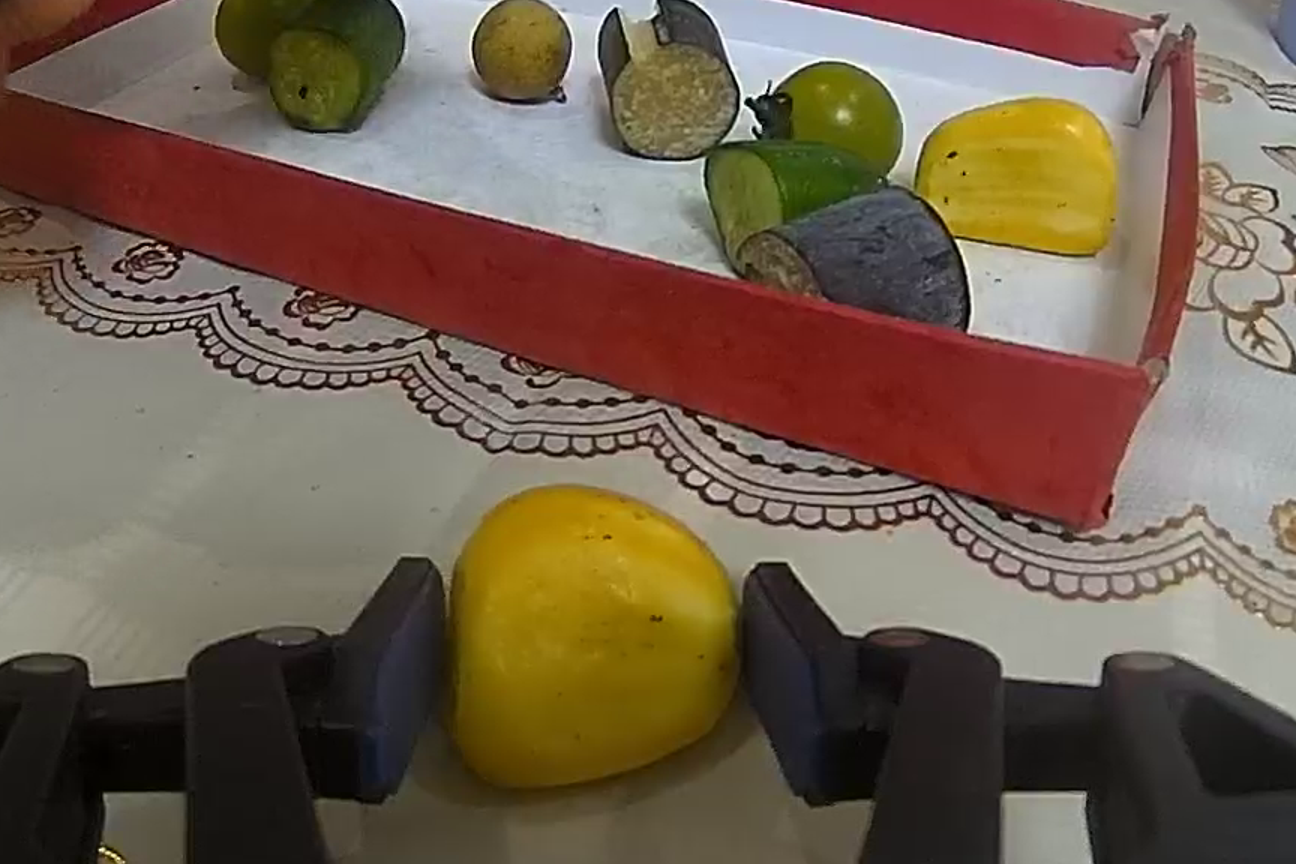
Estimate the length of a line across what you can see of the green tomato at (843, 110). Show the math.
Physical size ≈ 3.2 cm
Edge pixels: (782, 83), (904, 138)
Size in the image = √((904 − 782)² + (138 − 83)²) = 134 px
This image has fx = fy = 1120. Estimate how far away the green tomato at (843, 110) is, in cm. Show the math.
Distance from the camera = focal length × physical size / size in the image = 1120 × 3.2 / 134 = 26.7 cm
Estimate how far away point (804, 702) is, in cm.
10.1
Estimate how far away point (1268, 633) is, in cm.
16.1
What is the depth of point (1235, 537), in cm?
18.0
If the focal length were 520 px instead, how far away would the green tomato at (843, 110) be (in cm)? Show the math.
Distance from the camera = focal length × physical size / size in the image = 520 × 3.2 / 134 = 12.4 cm
